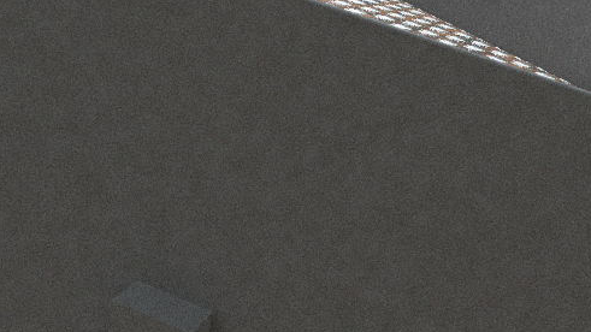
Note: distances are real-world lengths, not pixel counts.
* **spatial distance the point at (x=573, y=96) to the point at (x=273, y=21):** 15 cm.
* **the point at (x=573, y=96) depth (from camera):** 25 cm.
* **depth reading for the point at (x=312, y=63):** 29 cm.
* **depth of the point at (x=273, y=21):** 29 cm.
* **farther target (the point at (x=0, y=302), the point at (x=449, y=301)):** The point at (x=0, y=302).
